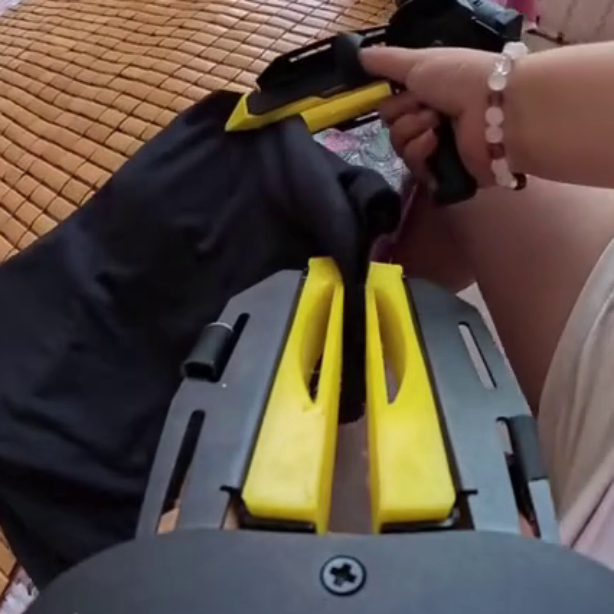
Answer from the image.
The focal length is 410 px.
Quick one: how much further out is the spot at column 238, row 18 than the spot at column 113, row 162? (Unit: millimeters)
Depth-wise, the spot at column 238, row 18 exceeds the spot at column 113, row 162 by 79 mm.
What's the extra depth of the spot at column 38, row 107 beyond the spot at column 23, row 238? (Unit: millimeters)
Along the optical axis, the spot at column 38, row 107 is offset behind the spot at column 23, row 238 by 78 mm.
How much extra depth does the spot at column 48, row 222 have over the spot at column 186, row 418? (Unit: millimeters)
Relative to the spot at column 186, row 418, the spot at column 48, row 222 is further back by 297 mm.
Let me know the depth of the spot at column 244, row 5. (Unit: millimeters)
Seen from the camera, the spot at column 244, row 5 lies at a depth of 485 mm.
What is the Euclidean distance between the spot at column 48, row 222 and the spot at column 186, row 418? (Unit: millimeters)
The 3D distance between the spot at column 48, row 222 and the spot at column 186, row 418 comes to 401 mm.
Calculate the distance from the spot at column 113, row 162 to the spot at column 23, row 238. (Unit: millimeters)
The segment joining the spot at column 113, row 162 and the spot at column 23, row 238 has a length of 127 mm.
